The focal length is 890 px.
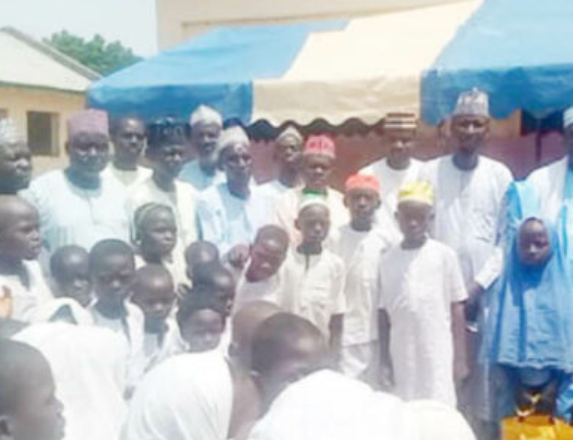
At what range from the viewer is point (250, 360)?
2.10 m

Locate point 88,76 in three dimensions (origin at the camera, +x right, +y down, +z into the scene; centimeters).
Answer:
(-534, -389, 2460)

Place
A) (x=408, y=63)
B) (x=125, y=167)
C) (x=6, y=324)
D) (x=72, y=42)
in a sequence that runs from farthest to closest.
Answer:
(x=72, y=42), (x=408, y=63), (x=125, y=167), (x=6, y=324)

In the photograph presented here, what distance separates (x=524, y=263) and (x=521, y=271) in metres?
0.04

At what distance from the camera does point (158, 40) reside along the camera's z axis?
1052 centimetres

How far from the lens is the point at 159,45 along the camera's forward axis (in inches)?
412

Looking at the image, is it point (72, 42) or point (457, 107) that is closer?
point (457, 107)

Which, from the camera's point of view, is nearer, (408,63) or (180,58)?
(408,63)

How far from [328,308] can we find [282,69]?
8.80 ft

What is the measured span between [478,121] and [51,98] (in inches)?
725

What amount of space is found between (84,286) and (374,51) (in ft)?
11.6

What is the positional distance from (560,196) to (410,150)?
1.00 metres

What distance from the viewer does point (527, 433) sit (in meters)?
3.93

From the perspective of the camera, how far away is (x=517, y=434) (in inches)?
155

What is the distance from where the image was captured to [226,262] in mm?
4784

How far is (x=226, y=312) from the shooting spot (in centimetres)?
370

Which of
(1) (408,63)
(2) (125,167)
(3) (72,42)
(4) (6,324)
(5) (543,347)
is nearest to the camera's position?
(4) (6,324)

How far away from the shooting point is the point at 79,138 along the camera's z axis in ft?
14.9

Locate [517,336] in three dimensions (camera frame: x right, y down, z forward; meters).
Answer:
(1.06, 0.54, 4.05)

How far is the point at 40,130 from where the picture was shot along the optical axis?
876 inches

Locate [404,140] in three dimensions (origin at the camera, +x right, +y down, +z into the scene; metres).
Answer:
(0.69, -0.46, 5.17)

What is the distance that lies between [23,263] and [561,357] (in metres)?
2.36

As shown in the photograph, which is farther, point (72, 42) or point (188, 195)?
point (72, 42)
